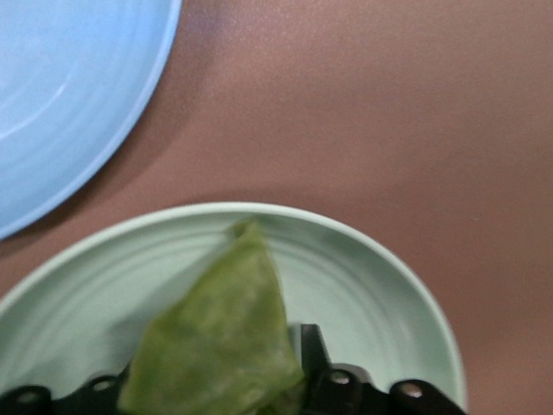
Tell me the distance from the viewpoint to the dark green lettuce seen at <219, 347>.
10.8 cm.

How far away from the viewer does the surface at <454, 369> sit?
15.9 cm.

Less than 20 cm between the lens and the surface at <101, 30>? (Y/N)
Y.

